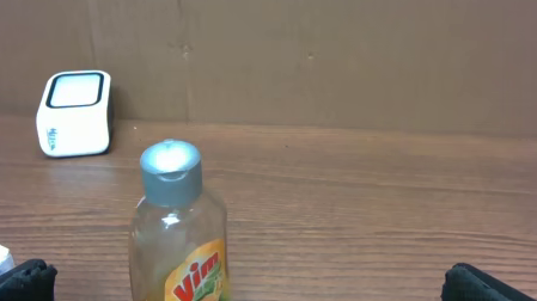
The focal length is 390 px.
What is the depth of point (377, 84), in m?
0.585
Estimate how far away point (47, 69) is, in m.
0.640
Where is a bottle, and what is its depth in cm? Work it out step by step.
Position in the image: (178, 255)
Edges: (129, 251), (225, 246)
Size in the image = sqrt((225 - 129)^2 + (251 - 246)^2) = 96 px
Actual size: about 5.3 cm
Distance = focal length * actual size / size in the image = 390 * 5.3 / 96 = 21.5 cm
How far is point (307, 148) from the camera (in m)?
0.557
